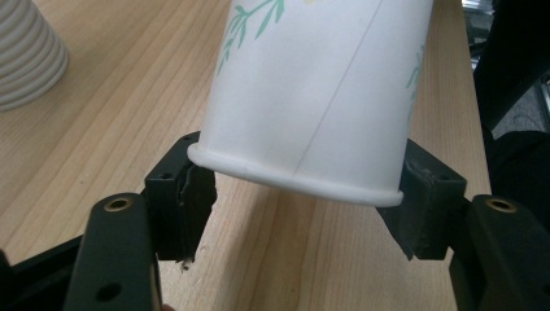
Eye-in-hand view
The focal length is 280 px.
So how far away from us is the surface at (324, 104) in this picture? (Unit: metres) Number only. 0.061
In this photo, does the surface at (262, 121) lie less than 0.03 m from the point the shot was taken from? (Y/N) N.
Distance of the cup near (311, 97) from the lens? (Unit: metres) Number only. 0.061
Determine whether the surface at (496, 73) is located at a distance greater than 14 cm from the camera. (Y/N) Y.
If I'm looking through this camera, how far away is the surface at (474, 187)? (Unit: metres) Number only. 0.149
